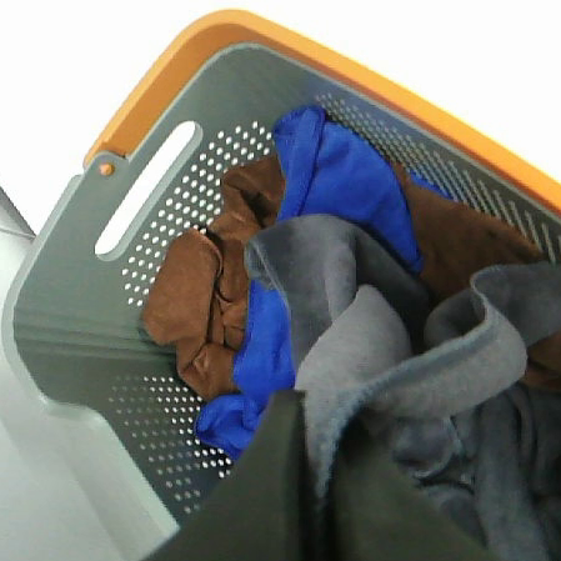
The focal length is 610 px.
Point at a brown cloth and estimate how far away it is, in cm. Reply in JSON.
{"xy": [196, 311], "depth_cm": 46.8}
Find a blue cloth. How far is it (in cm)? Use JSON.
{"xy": [337, 175], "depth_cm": 43.4}
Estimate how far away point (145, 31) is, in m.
0.653
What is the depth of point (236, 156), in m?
0.465
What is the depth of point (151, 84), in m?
0.394
